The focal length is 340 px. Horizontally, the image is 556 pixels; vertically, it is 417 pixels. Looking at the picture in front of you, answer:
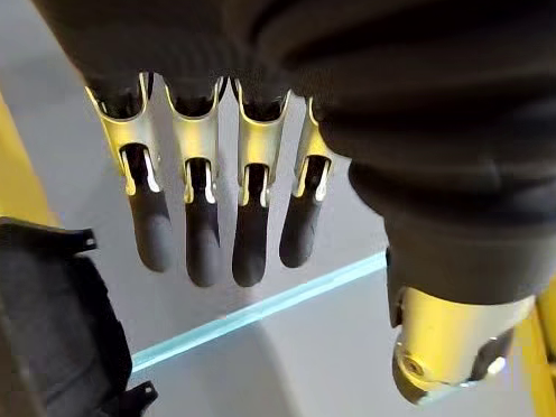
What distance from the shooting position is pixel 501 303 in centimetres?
6.6

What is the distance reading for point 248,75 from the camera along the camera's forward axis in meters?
0.072

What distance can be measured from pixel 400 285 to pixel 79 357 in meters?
0.161

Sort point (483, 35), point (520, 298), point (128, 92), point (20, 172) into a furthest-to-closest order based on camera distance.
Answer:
point (20, 172) > point (128, 92) > point (520, 298) > point (483, 35)

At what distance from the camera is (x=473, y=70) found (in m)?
0.047

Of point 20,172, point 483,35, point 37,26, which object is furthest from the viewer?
point 37,26

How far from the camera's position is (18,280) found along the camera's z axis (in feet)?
0.429

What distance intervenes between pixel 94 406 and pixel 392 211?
18.5 cm

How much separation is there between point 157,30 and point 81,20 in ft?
0.040

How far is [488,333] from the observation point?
0.101 meters

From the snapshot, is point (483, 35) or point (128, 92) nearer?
point (483, 35)

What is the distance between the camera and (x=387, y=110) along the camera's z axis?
0.185ft

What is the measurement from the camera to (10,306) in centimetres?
11.7

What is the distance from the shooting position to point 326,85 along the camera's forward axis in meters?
0.062

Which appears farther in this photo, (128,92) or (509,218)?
(128,92)

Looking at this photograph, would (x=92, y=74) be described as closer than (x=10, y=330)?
Yes

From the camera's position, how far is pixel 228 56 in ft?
0.220

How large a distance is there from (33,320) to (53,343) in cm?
2.0

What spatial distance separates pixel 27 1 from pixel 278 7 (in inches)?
33.35

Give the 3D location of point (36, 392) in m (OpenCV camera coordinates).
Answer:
(-0.084, 0.064, 0.109)

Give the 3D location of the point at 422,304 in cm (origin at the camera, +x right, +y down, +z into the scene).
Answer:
(4.5, 3.0, 10.4)

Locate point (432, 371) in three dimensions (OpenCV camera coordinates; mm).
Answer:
(58, 62, 123)

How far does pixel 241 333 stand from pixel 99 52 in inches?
28.61
